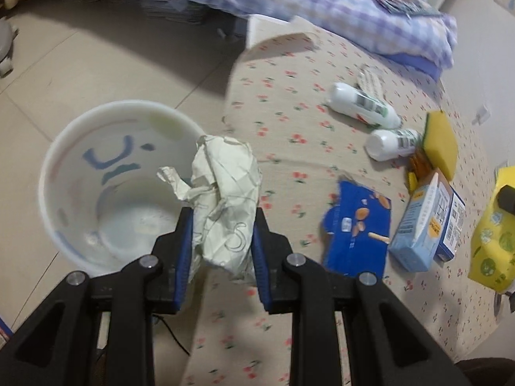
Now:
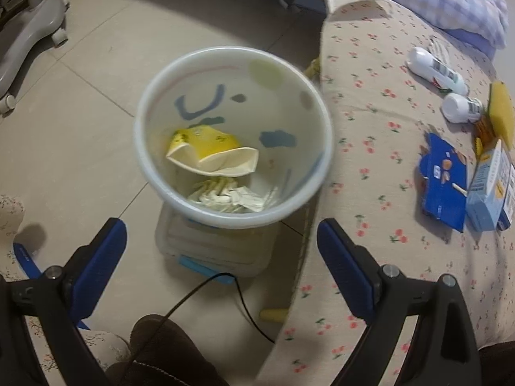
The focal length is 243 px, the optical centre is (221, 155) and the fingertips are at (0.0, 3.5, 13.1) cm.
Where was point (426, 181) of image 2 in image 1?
[330, 237]
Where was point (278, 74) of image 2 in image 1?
[178, 127]
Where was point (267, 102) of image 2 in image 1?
[173, 151]
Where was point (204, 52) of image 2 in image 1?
[108, 106]
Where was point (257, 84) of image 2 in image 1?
[161, 135]
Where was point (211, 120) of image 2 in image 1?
[126, 167]
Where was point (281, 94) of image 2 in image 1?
[184, 144]
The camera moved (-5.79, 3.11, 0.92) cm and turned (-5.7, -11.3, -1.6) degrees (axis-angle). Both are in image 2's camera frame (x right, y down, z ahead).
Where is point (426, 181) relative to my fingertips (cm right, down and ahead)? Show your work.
Same point in image 1: (330, 237)
Lens distortion: noticeable, but triangulation still works here
With the camera's turn undone = (330, 237) rotated by (5.7, 11.3, 1.6) degrees = (387, 223)
Shift in y = 223 - 181 = 42 px
Pixels from centre = 223 - 155 = 68 px
Depth = (focal length · move down - pixels from centre · move ahead) / shift = (243 · 3.11 - 68 · 0.92) / 42 = (755.73 - 62.56) / 42 = 693.17 / 42 = 16.5 cm
Right of the camera ≈ 19.1 cm
Down from the camera ≈ 2.4 cm
Offset = (right, down, depth) - fingertips = (19.1, 2.4, 16.5) - (0.0, 3.5, 13.1) = (19.1, -1.1, 3.4) cm
Would closing now pinch that exact spot? no
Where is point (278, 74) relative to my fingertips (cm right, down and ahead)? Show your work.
Same point in image 1: (178, 127)
Lens distortion: too large to triangulate
Depth by eye ≈ 25.0 cm
Right of the camera ≈ 6.2 cm
Down from the camera ≈ -8.9 cm
Offset = (right, down, depth) - fingertips = (6.2, -8.9, 25.0) - (0.0, 3.5, 13.1) = (6.2, -12.4, 11.9) cm
Would closing now pinch that exact spot? no
